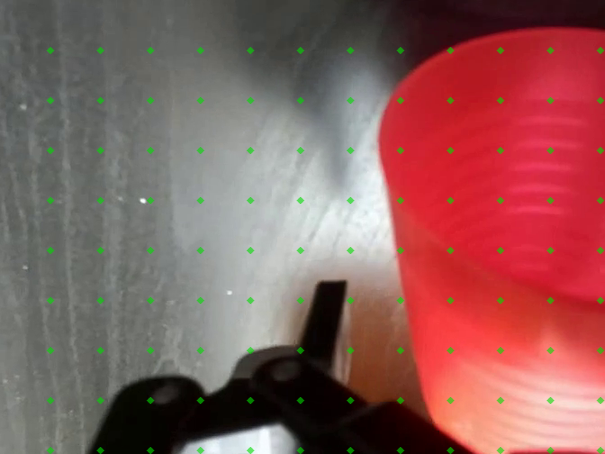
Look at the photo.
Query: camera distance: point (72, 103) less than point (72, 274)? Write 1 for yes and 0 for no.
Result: 1
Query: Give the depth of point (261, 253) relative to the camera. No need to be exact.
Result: 188 millimeters
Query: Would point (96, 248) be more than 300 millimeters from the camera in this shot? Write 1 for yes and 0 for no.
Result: 0
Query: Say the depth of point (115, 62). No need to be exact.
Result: 156 millimeters
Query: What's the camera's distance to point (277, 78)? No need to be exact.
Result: 155 millimeters
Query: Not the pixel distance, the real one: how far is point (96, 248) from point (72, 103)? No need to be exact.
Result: 44 millimeters
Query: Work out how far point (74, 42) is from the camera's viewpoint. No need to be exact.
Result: 154 millimeters
